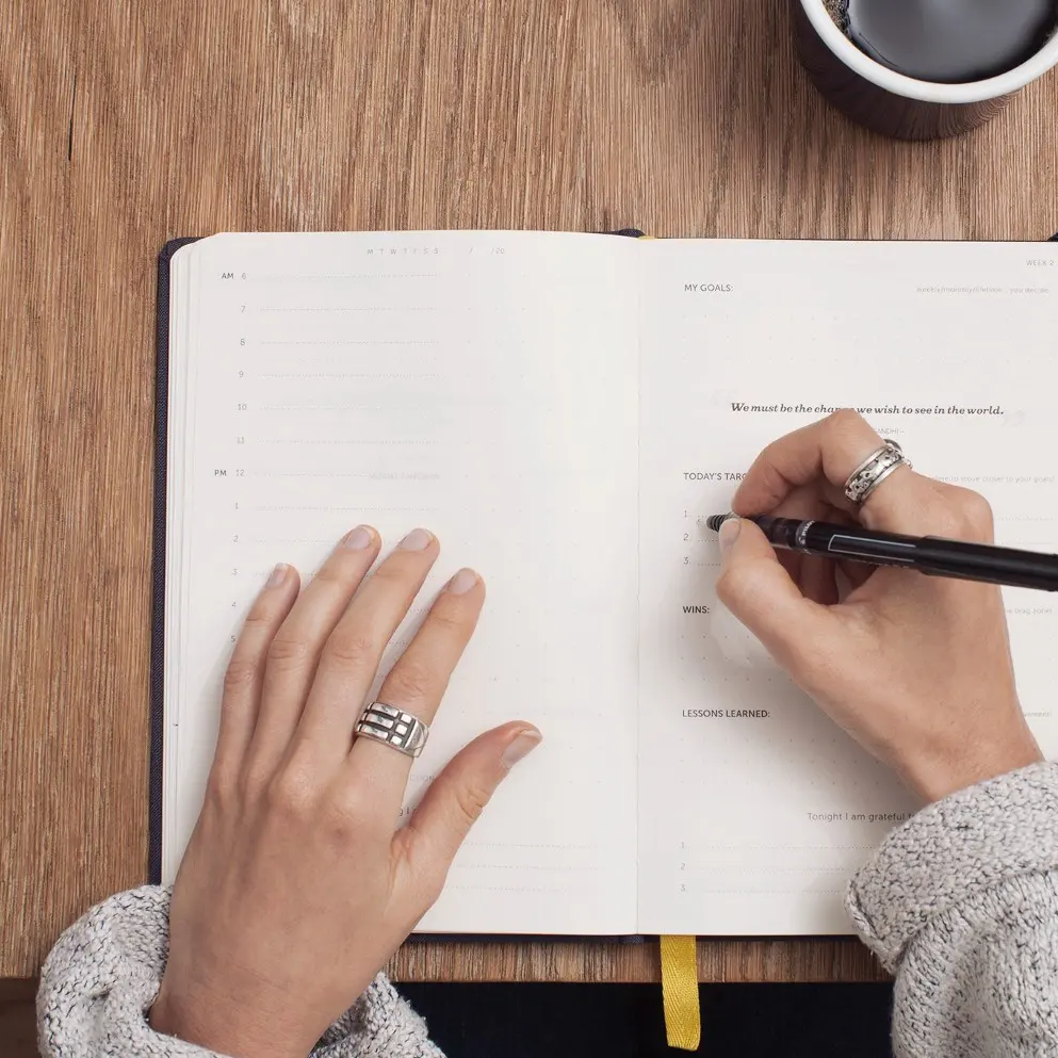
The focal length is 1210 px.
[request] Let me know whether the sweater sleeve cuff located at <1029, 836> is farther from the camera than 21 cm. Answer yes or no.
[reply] Yes.
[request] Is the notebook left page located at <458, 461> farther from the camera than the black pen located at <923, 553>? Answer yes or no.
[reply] Yes.
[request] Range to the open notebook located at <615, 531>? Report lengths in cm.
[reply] 38.2 cm.
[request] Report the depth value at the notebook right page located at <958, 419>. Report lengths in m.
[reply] 0.383 m.
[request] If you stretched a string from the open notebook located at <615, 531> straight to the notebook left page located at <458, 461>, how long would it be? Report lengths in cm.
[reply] 5.4 cm.
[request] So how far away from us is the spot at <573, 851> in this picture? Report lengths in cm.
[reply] 37.5 cm.
